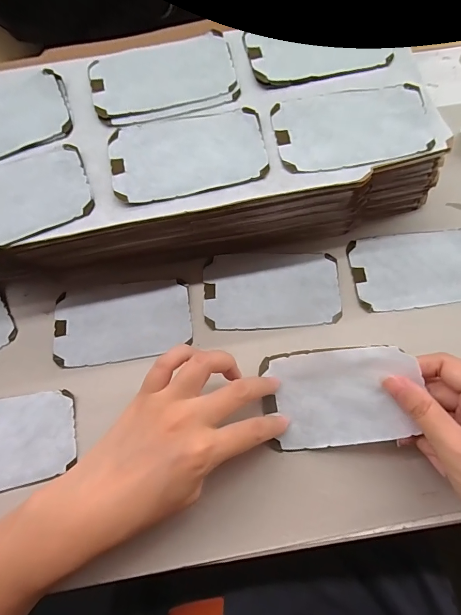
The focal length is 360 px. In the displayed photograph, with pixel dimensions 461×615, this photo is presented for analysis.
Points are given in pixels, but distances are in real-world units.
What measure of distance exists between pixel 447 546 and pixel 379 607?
0.139 metres

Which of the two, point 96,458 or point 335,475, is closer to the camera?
point 96,458

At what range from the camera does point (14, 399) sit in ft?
0.978

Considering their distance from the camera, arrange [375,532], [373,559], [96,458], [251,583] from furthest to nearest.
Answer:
[373,559], [251,583], [375,532], [96,458]

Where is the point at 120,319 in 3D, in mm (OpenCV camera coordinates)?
(-97, 10, 318)

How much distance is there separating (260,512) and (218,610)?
0.131 meters

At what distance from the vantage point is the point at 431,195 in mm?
349

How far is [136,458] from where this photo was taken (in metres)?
0.224

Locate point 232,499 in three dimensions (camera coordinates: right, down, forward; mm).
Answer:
(2, 146, 273)

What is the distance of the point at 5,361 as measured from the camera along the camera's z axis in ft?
1.020

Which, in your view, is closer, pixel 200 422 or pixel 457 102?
pixel 200 422

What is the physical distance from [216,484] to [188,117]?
11.63 inches

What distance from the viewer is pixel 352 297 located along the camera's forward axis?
319mm

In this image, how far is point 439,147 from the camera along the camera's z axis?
0.279 m

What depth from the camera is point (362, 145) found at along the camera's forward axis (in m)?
0.282

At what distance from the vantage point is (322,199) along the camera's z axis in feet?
0.966

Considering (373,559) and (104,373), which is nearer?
(104,373)

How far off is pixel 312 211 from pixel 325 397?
0.514 ft

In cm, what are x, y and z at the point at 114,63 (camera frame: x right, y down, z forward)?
(-10.3, -21.6, 31.8)

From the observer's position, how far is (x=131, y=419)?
0.786ft

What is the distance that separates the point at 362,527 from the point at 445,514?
61mm

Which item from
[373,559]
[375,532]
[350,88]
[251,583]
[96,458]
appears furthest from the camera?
[373,559]

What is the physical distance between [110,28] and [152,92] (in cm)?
16.4
